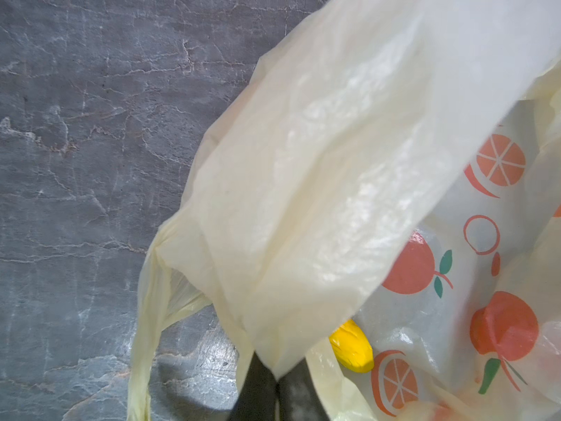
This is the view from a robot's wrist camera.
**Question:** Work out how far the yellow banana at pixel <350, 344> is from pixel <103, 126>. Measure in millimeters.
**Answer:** 200 mm

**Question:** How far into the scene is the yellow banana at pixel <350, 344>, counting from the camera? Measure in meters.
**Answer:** 0.153 m

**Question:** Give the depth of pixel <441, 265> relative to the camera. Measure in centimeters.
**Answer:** 18.2 cm

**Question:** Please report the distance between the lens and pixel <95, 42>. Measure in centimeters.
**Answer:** 14.5 cm

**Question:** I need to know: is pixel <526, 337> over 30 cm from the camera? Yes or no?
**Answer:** No

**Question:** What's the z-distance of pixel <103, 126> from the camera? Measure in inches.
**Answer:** 5.7 in

